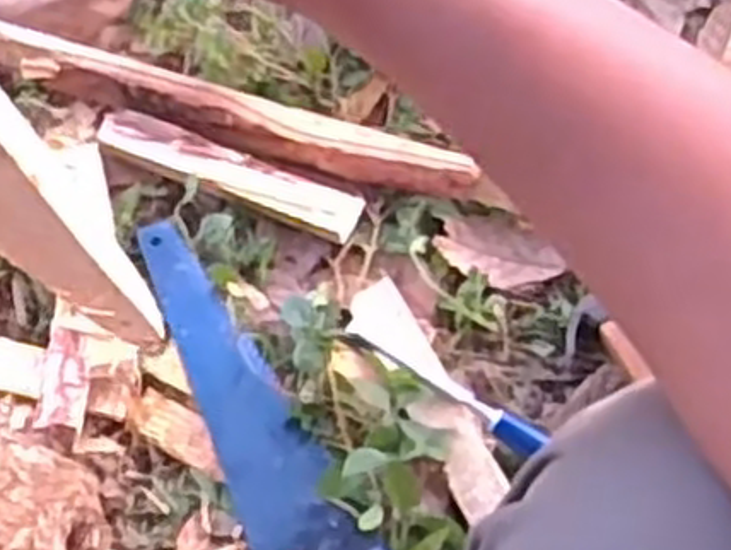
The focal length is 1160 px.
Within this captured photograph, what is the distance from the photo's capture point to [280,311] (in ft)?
2.846

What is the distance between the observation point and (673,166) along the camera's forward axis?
26.1cm

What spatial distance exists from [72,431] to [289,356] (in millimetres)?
164

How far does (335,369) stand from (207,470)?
4.59 inches

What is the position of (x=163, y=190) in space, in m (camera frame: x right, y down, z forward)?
(-0.160, -0.065, 0.924)

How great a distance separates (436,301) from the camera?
34.80 inches

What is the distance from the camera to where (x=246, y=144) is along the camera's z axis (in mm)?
924

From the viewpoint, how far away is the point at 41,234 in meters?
0.442

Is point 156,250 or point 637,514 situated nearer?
point 637,514

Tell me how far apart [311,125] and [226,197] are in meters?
0.087

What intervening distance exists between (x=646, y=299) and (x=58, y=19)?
0.810 meters

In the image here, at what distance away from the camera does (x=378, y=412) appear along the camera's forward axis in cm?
81.1

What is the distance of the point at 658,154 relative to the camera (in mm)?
262

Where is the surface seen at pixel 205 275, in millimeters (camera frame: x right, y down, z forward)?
(-122, 2, 884)

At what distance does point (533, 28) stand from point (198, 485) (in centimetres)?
59.6

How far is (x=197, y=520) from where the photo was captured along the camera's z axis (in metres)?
0.796

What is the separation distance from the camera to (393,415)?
0.811 meters

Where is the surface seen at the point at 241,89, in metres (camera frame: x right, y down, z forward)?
(-0.099, -0.146, 0.940)

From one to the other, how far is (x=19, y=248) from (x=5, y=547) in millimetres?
292
